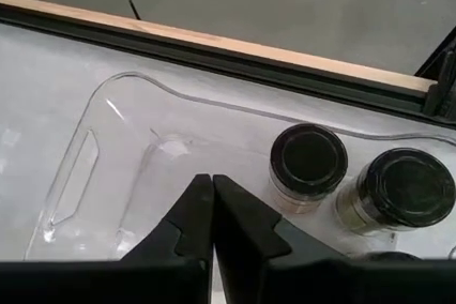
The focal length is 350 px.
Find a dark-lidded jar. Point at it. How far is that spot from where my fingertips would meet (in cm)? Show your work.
Where the fingertips would meet: pixel (215, 190), depth ~ 10.9 cm
Dark-lidded jar: pixel (400, 196), depth ~ 18.8 cm
Ahead = object depth - fingertip depth = 18.8 - 10.9 = 7.9 cm
Right of the fingertips ~ 10.8 cm
Down from the fingertips ~ 1.7 cm
Straight-line distance = sqrt(ahead**2 + right**2 + down**2) = sqrt(7.9**2 + 10.8**2 + 1.7**2) = 13.5 cm
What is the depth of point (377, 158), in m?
0.20
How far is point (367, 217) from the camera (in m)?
0.21
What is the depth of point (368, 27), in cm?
122.5
